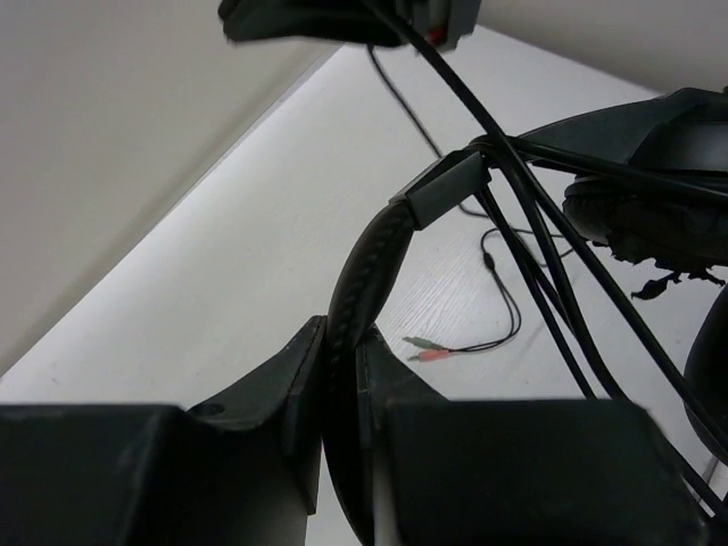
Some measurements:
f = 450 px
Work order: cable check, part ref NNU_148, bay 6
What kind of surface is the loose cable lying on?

It's lying on a plain, pale, flat surface.

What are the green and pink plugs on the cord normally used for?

Connecting headphones and a microphone

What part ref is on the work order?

The part ref is NNU_148.

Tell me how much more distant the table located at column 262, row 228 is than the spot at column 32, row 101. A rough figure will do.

It's 16cm farther away.

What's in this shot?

A black gripper is holding a dark, curved, braided-looking item with black cables around it, above a pale surface where a cord ends in a green and a pink plug.

